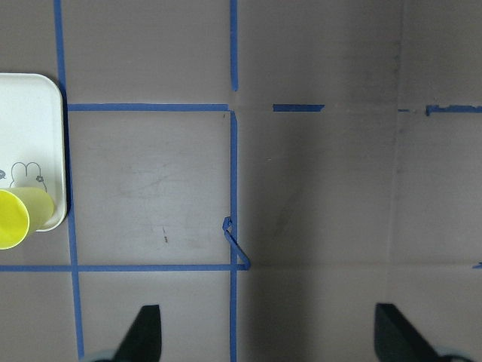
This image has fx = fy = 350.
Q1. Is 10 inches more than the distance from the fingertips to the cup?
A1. no

